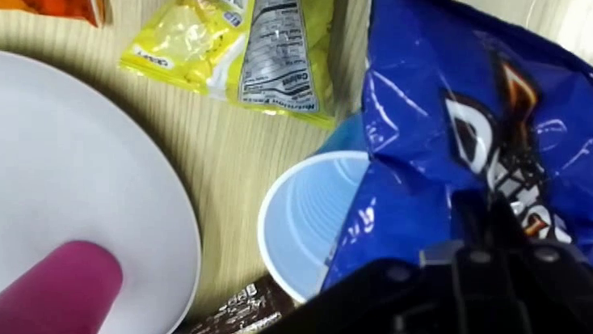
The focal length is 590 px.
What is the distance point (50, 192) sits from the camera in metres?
0.462

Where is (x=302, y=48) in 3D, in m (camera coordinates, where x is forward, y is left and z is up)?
(0.336, -0.004, 0.067)

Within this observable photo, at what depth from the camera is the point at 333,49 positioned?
1.221 ft

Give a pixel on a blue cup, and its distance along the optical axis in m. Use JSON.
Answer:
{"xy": [303, 221], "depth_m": 0.332}

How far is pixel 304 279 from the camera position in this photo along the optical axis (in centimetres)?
32.3

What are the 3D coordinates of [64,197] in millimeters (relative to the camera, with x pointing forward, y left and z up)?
(462, 169, -23)

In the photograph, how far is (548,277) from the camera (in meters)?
0.114

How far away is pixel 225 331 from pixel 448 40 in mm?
367

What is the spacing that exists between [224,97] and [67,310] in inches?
7.21

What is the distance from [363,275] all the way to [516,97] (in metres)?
0.066

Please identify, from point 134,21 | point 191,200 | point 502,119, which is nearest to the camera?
point 502,119

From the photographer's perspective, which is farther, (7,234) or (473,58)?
(7,234)

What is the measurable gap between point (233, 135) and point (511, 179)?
28.3cm

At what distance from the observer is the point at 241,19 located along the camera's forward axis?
32.4cm

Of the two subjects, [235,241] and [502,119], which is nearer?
[502,119]

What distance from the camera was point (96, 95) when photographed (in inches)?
16.26

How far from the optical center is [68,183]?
455 millimetres

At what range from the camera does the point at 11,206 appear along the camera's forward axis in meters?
0.476
